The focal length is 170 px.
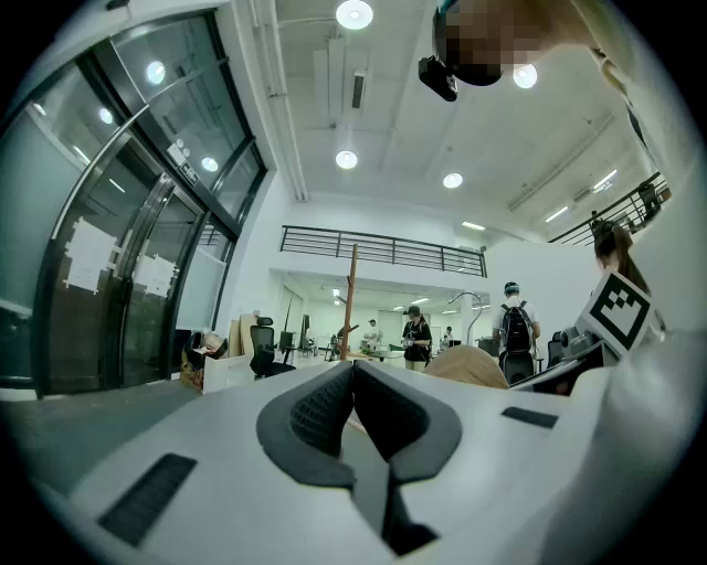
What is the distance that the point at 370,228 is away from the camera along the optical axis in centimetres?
490.5

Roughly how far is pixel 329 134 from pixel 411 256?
160.18 inches

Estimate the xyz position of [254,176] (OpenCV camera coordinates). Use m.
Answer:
(-2.369, -2.566, 3.311)

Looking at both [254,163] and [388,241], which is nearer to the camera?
[254,163]

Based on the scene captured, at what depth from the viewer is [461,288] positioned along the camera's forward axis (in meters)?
4.347

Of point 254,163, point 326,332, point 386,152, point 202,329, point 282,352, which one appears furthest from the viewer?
point 326,332

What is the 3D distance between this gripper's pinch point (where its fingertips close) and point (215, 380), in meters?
2.718

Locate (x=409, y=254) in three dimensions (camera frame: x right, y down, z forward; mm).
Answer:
(1677, -800, 4732)

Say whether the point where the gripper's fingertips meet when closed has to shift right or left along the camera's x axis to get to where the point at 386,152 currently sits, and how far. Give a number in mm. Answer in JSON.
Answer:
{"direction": "right", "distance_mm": 911}

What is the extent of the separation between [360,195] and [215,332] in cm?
536.8

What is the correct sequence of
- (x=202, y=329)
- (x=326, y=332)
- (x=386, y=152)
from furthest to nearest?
(x=326, y=332) → (x=386, y=152) → (x=202, y=329)

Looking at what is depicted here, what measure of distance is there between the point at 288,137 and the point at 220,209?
238.5 cm

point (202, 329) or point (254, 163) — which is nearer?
point (202, 329)

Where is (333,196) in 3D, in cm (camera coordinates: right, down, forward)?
(-63.2, -277.8, 510.5)

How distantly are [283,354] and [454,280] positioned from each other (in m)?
5.721

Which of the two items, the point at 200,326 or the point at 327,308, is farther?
the point at 327,308

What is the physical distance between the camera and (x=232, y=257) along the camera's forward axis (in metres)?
2.872

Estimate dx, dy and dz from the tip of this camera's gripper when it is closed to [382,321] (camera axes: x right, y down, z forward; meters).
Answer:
(1.427, 1.855, 7.564)

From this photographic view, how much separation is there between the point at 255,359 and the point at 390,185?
5.601 meters

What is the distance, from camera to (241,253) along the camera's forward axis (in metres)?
2.911

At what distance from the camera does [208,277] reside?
2.359m

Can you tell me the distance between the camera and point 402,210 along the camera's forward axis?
5.252 meters

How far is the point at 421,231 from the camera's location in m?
5.054

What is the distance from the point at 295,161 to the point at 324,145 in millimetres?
914

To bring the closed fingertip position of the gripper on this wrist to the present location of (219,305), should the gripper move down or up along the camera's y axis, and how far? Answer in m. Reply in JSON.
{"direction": "down", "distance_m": 0.393}

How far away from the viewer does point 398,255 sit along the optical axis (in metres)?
4.691

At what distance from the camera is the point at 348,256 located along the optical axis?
455.6 centimetres
